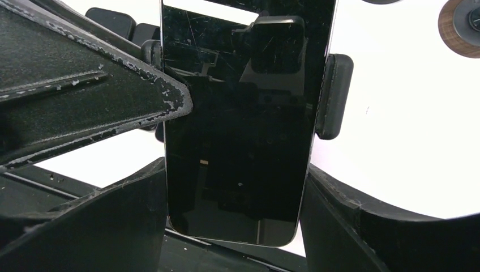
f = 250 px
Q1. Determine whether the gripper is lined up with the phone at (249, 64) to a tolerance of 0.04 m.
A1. no

